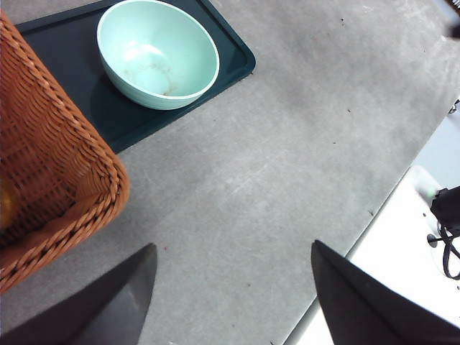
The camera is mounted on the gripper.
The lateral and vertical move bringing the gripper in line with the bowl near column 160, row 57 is 3.6 inches to the left and 2.5 inches up.
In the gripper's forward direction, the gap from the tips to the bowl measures 12.2 inches.
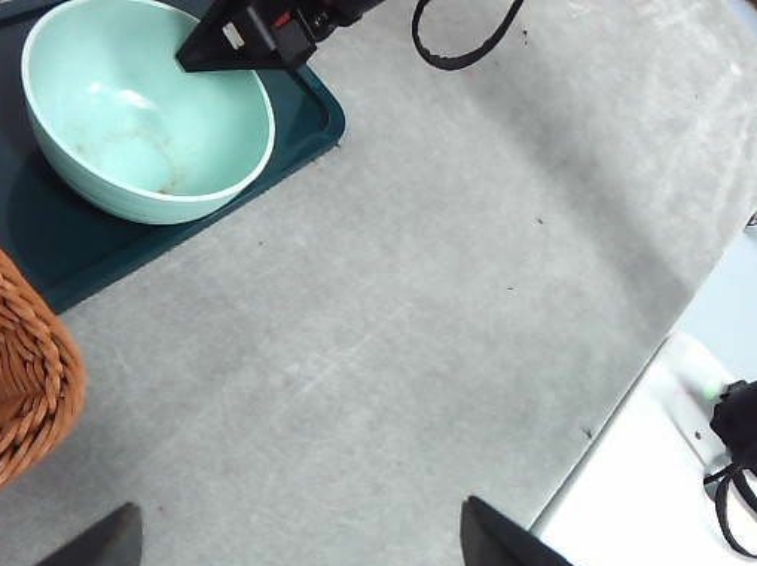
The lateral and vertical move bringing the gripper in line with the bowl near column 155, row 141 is 3.4 inches to the left and 2.0 inches up.
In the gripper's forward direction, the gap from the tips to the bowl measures 11.8 inches.
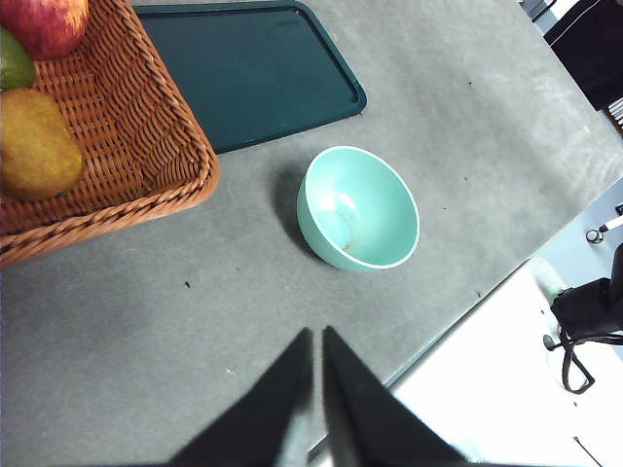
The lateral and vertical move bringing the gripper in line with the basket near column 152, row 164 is 5.1 inches to the left and 0.0 inches up.
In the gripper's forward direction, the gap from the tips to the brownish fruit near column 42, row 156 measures 6.5 inches.
